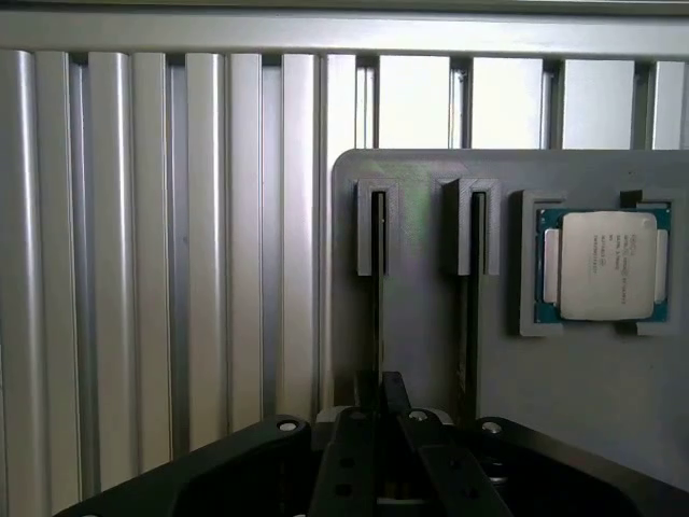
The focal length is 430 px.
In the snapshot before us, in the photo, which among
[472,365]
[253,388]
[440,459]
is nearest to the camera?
[440,459]

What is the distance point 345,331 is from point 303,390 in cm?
3.2

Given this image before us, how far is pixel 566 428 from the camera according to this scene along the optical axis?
0.585 feet

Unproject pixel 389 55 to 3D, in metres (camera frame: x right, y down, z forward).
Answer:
(0.019, -0.088, 0.178)

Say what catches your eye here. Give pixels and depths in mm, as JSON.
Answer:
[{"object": "ram", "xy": [376, 270], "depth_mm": 155}]

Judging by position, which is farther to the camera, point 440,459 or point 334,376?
point 334,376

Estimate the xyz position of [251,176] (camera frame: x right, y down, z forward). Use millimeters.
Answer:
(-39, -37, 180)

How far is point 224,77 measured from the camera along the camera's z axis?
179 mm

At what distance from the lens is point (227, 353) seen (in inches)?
7.23

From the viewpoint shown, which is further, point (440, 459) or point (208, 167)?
point (208, 167)

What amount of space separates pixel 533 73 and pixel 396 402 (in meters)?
0.149

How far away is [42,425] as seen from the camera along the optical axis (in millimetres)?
182

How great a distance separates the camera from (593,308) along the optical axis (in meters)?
0.163

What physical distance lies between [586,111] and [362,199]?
10.9cm

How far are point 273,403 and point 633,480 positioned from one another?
0.137 metres

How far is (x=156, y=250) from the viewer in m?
0.180

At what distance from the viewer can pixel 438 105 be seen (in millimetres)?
179

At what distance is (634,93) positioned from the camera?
18.4cm
